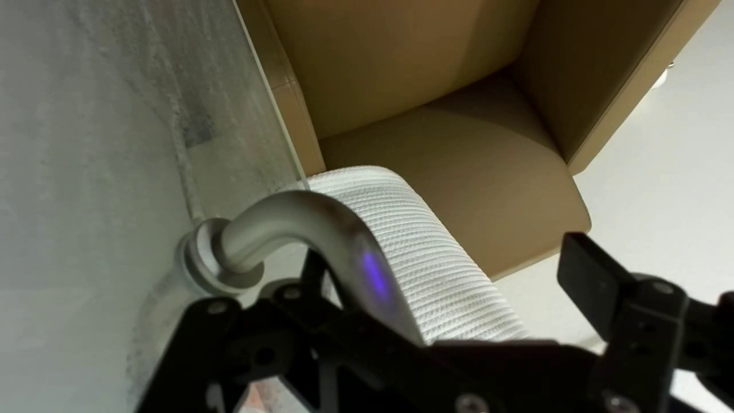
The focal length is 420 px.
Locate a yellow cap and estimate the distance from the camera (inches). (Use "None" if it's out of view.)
None

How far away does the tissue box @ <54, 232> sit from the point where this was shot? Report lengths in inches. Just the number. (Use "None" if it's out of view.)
None

Check whether the camera can see a chair. (yes/no)
yes

